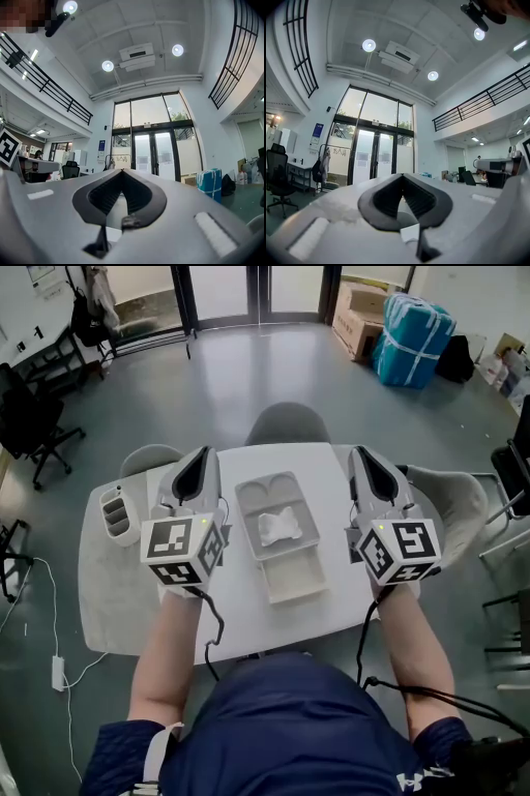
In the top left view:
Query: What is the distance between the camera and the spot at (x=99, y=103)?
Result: Roughly 13.2 feet from the viewpoint.
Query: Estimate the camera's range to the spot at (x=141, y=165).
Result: The spot at (x=141, y=165) sits about 8.7 feet away.
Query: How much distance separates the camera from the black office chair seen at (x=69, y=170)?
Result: 5.3 feet or so.
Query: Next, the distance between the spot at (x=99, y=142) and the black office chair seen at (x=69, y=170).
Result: Around 5.4 feet, point to point.
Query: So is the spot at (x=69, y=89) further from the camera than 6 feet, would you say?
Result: yes
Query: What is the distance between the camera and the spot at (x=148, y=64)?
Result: I'd estimate 8.9 feet.
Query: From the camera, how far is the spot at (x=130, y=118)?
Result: I'd estimate 11.2 feet.
